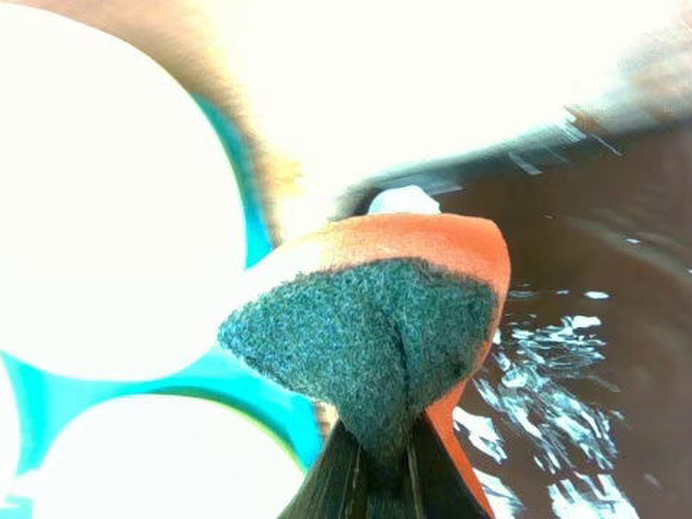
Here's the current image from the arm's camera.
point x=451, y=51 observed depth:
210 millimeters
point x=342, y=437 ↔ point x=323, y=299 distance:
24 millimeters
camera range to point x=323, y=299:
85 millimeters
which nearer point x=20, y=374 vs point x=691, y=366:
point x=691, y=366
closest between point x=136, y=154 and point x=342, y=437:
point x=342, y=437
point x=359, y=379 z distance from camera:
83 millimeters
